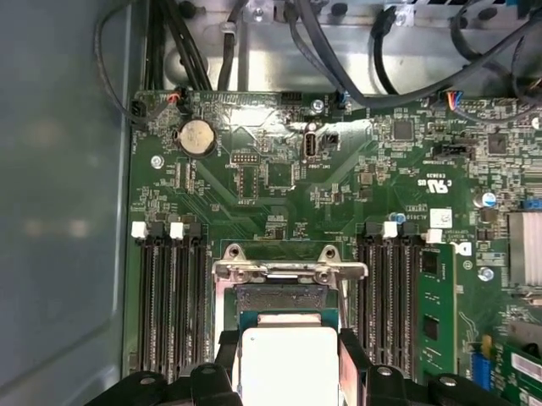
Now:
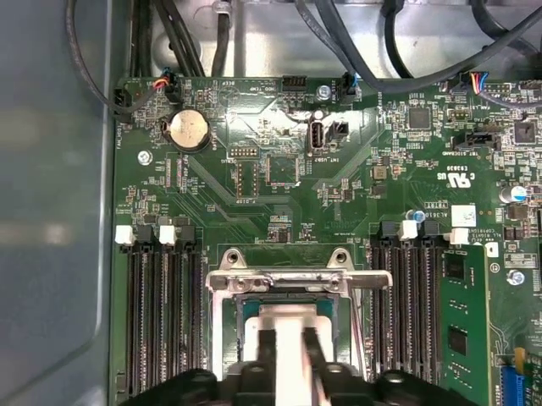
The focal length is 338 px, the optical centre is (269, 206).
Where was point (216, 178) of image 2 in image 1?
[220, 181]
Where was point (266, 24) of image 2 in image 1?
[267, 42]
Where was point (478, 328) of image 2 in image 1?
[447, 316]
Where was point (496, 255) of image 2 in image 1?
[469, 253]
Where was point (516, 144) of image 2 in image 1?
[489, 155]
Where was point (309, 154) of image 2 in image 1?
[304, 161]
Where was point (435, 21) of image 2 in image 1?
[419, 42]
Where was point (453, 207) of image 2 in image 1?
[432, 210]
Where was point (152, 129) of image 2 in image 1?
[164, 137]
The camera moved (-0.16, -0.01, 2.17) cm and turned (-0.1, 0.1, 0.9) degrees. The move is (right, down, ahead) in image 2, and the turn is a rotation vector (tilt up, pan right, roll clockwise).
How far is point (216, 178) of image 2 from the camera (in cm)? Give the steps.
Match in image 1: (220, 181)
Lens distortion: small
With the camera's turn undone = (220, 181) rotated by (0.1, -0.1, -0.9) degrees = (219, 181)
Disparity in x = 219 − 216 = 3 px, too small to triangulate
Estimated depth ≈ 17.6 cm
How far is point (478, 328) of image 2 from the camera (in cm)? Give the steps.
Match in image 1: (447, 316)
Lens distortion: small
With the camera's turn undone = (447, 316) rotated by (0.1, -0.1, -0.9) degrees = (448, 312)
Disparity in x = 448 − 478 = -30 px
Pixels from centre = 448 − 269 = 179 px
Depth = (focal length × move right − pixels from centre × move ahead) / disparity = (338 × (-0.16) − 179 × 2.17) / (-30) = (-54.08 − 388.43) / (-30) = -442.51 / (-30) = 14.8 cm
